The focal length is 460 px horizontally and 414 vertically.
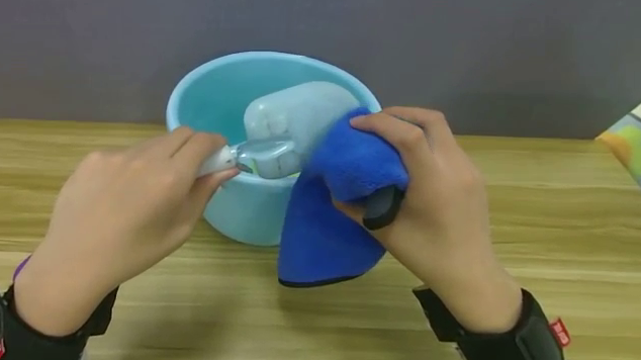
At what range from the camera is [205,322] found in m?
0.481

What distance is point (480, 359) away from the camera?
13.73 inches

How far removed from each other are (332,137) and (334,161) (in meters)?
0.021

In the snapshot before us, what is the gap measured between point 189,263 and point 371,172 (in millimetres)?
314

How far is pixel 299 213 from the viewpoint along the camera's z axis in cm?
39.7

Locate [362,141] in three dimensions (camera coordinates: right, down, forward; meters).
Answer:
(0.027, -0.028, 0.307)

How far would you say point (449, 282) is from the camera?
333 mm

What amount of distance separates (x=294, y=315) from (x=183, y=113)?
0.867 ft

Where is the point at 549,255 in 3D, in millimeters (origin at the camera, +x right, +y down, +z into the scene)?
(265, 97, 621)

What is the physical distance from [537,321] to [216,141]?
0.811ft

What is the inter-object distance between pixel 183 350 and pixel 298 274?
156mm

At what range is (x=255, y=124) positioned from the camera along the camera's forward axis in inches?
12.06

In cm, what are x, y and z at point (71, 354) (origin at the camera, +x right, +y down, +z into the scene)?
(-14.9, 11.8, 26.3)

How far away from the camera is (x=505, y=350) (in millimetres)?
334

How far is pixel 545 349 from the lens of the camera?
345 mm

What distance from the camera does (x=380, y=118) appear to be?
0.308m

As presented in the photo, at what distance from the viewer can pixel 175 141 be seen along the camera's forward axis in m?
0.275
